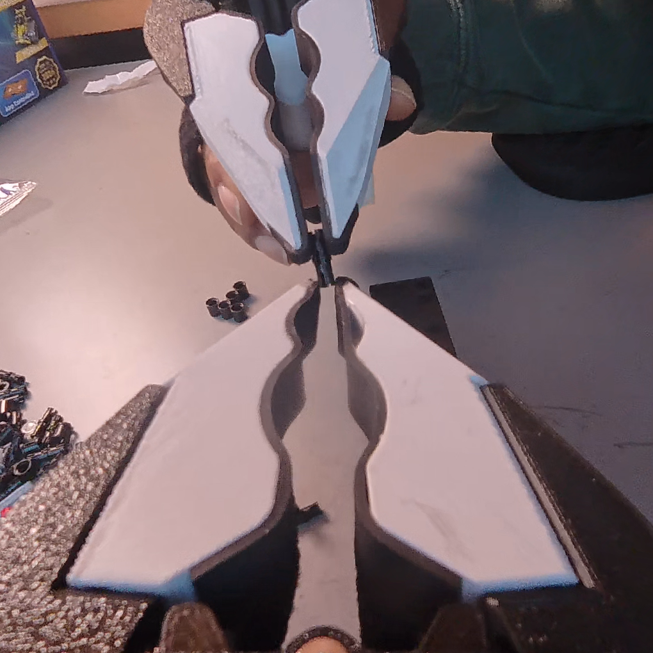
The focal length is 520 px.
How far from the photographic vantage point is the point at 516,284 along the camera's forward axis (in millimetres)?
268

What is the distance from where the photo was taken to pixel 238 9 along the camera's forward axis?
0.624 feet

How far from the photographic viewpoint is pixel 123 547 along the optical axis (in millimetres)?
68

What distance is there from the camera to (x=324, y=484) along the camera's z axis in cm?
20.4

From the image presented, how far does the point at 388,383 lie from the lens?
0.321 feet

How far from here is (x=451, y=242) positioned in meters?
0.30

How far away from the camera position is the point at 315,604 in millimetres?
173

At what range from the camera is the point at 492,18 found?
26.6cm
